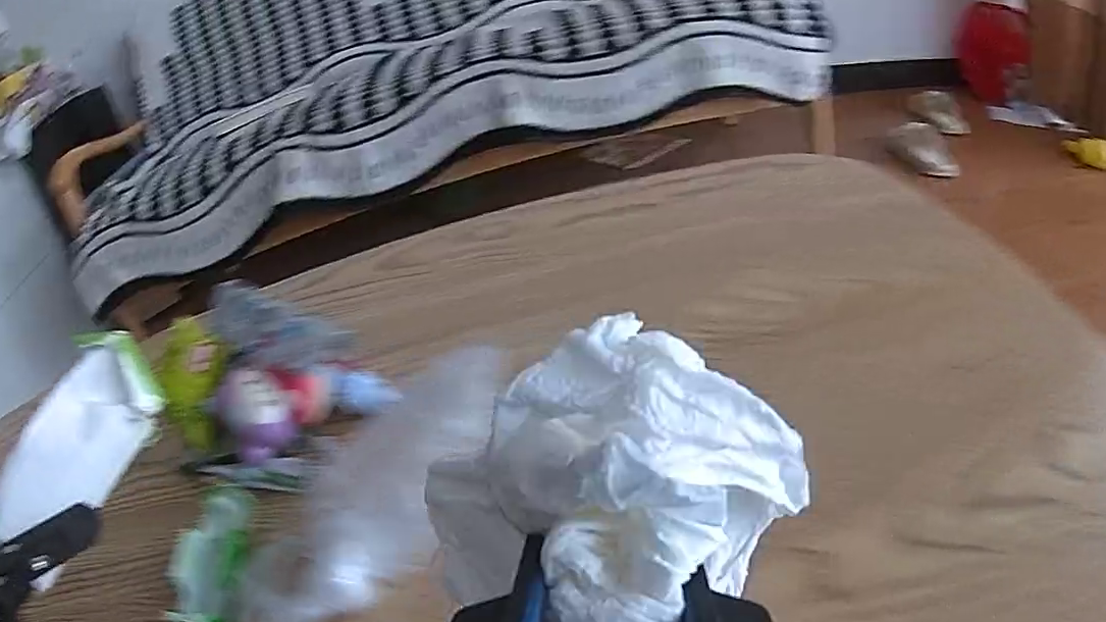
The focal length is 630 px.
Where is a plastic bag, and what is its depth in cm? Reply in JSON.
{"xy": [649, 468], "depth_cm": 10.5}
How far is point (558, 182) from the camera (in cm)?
160.7
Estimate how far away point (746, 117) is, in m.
1.75
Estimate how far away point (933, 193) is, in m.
1.28
